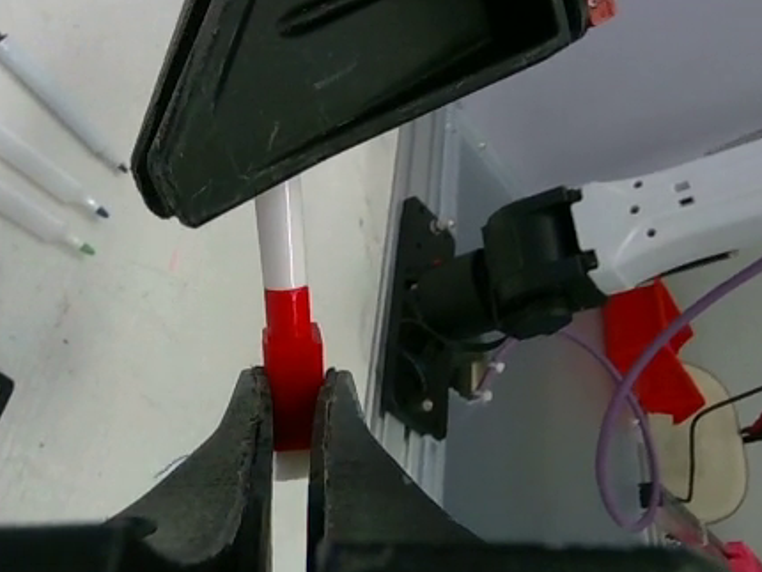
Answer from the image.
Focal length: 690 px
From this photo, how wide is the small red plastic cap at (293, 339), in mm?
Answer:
12 millimetres.
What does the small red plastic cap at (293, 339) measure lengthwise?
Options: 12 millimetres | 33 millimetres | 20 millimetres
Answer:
33 millimetres
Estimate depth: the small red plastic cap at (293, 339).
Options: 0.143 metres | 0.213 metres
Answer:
0.143 metres
